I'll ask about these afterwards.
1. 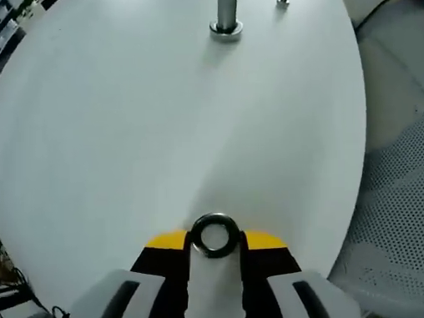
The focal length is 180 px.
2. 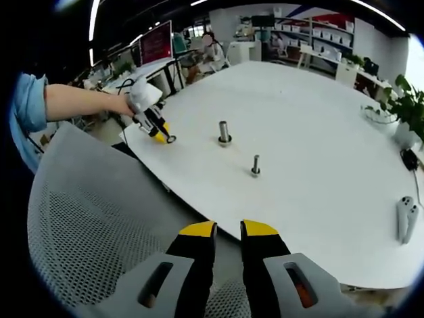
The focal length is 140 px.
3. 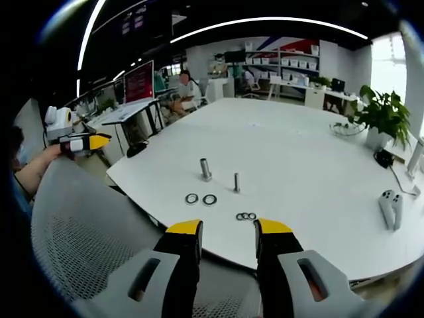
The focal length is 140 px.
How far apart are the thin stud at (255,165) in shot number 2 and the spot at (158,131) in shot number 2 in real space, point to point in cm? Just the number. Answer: 28.9
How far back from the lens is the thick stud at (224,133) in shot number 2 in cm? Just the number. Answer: 35.3
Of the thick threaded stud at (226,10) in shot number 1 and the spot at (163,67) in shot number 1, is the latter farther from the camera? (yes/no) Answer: yes
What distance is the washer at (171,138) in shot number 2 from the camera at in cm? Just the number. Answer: 43.4
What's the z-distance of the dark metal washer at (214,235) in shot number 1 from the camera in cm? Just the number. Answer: 13.3
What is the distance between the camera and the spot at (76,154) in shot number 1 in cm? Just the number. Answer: 14.8
